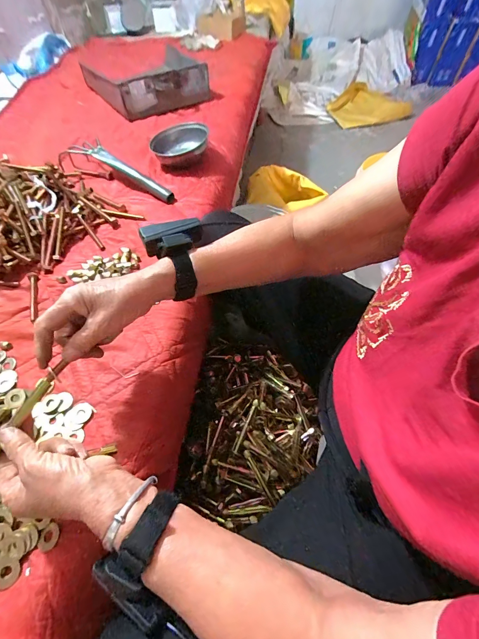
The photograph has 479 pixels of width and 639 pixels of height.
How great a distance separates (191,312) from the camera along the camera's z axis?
462mm

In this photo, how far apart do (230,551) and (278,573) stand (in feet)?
0.130

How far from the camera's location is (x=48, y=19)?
3.876 ft

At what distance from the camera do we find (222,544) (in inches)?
9.27

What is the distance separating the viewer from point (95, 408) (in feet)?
1.181

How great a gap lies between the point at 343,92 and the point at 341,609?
2.636m

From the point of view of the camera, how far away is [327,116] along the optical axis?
6.489 ft

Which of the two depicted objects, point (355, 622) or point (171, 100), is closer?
point (355, 622)

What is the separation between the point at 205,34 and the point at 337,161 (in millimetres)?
1000

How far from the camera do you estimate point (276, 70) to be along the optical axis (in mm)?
2167

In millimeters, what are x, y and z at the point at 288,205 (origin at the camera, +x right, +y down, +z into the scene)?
(169, -405, 1090)

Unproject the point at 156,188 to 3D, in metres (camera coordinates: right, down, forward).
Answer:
(-0.177, -0.270, 0.611)

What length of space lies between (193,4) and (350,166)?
4.107 ft

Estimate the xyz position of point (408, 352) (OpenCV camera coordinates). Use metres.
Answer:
(0.137, 0.028, 0.251)

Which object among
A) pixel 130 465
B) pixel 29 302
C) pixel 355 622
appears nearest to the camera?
pixel 355 622

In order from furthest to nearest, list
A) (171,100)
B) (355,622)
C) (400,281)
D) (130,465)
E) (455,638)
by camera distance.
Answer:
(171,100) > (130,465) > (400,281) > (355,622) > (455,638)

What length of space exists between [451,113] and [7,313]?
58.5 centimetres

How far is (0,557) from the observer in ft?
0.875

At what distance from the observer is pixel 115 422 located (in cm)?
34.6

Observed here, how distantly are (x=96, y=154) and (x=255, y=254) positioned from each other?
537 millimetres

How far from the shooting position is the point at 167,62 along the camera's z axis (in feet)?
3.566

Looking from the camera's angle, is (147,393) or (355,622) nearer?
(355,622)

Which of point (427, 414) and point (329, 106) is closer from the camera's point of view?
point (427, 414)
